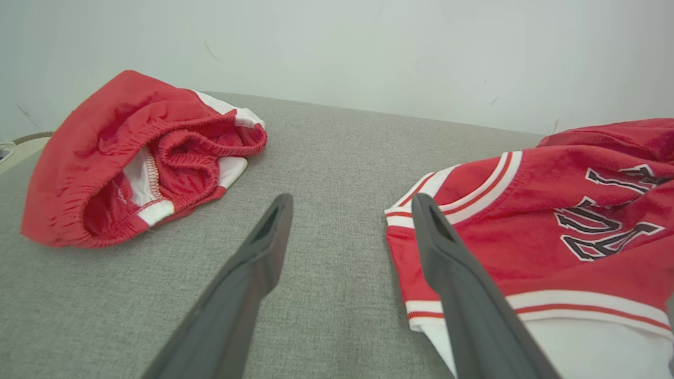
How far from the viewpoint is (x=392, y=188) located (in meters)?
0.250

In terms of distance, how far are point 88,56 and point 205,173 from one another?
54.0 cm

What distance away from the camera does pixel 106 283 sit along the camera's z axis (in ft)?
0.557

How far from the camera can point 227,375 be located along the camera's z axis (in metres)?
0.063

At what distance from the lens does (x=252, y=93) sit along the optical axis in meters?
0.570

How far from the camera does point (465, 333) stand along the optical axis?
65mm

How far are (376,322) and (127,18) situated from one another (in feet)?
2.089

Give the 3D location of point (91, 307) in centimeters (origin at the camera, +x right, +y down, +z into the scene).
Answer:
(-13.0, 6.3, 16.0)

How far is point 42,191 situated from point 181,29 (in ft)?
1.495

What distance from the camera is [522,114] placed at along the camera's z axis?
0.573 m

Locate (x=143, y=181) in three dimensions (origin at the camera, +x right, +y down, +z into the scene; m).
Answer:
(-0.130, -0.006, 0.202)

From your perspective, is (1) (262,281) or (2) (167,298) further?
(2) (167,298)

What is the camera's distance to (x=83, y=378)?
13.6 centimetres

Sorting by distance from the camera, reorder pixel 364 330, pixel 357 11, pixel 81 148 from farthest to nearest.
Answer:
pixel 357 11, pixel 81 148, pixel 364 330

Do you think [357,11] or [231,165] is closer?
[231,165]

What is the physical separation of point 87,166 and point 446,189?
0.238 meters

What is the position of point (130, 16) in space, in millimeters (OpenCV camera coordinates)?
(-362, -302, 501)

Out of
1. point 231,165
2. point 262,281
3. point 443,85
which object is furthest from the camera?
point 443,85

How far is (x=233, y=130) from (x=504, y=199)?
0.721ft

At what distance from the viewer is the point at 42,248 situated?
0.600 ft

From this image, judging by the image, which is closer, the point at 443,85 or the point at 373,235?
the point at 373,235

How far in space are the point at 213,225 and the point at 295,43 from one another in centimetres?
42.4

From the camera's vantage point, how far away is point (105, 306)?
0.526 ft
